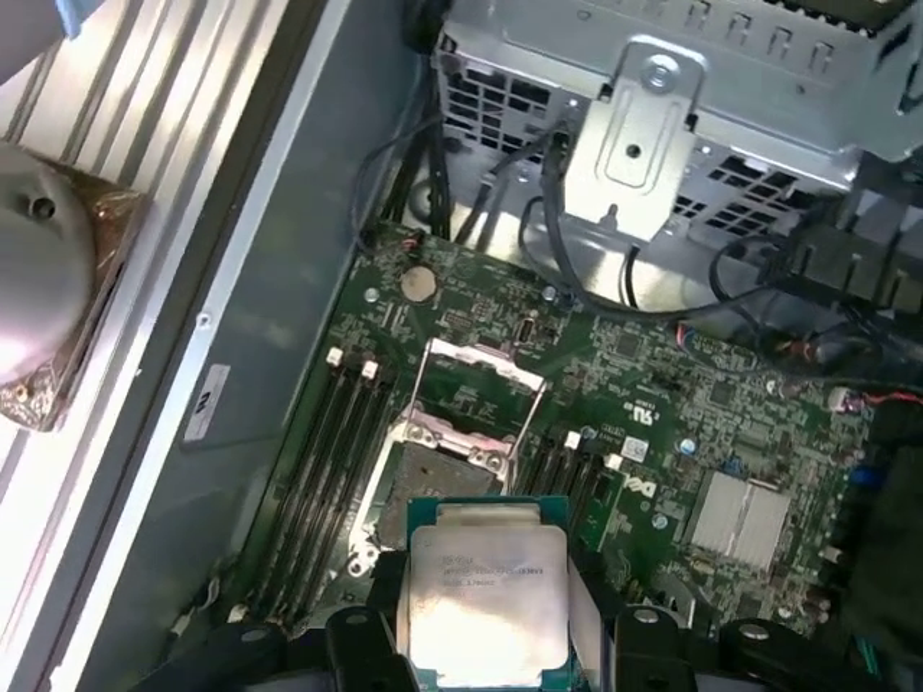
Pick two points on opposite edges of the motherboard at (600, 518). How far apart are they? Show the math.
Physical size ≈ 30.1 cm
Endpoints: (296, 409), (810, 594)
Apparent size = √((810 - 296)² + (594 - 409)²) = 546 px
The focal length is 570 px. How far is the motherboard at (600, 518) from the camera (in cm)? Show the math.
Distance from the camera = focal length × physical size / apparent size = 570 × 30.1 / 546 = 31.4 cm
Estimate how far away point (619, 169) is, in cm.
24.6
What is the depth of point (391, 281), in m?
0.327
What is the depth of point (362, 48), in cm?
23.3
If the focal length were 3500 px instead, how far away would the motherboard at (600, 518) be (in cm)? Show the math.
Distance from the camera = focal length × physical size / apparent size = 3500 × 30.1 / 546 = 192.9 cm
